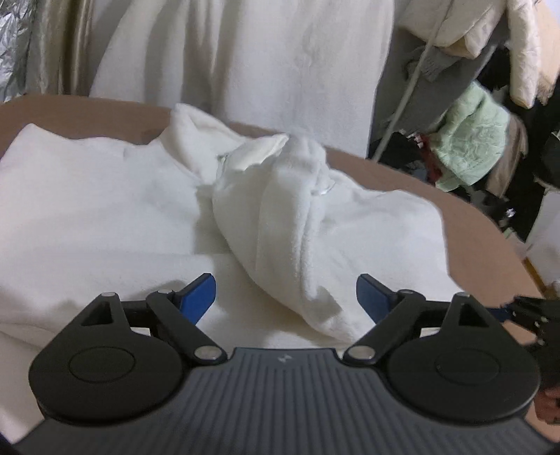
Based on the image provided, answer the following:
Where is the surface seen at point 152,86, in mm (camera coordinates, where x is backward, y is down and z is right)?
(-479, -329, -301)

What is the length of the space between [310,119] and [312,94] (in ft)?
0.209

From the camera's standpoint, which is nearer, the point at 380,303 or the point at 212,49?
the point at 380,303

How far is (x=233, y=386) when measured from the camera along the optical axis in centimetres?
5.3

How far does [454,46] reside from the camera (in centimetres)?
55.8

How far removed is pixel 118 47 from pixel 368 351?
0.728 meters

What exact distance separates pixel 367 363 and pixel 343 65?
0.677 m

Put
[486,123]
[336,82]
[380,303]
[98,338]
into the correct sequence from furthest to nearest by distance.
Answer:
[486,123]
[336,82]
[380,303]
[98,338]

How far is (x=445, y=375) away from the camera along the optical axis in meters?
0.049

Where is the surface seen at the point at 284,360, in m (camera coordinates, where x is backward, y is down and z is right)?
(-0.063, 0.034, 0.000)

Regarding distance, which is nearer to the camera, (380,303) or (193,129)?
(380,303)

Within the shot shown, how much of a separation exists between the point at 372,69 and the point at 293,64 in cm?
24.6

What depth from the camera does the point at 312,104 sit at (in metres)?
0.572

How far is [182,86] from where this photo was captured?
479 mm

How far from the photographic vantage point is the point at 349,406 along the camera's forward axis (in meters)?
0.047

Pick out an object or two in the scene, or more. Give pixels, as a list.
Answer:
- pale green garment (469, 140)
- round brown table (490, 238)
- white fleece garment (105, 210)

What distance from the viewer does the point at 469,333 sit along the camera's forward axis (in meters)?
0.062

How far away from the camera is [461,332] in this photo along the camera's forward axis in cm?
6.3
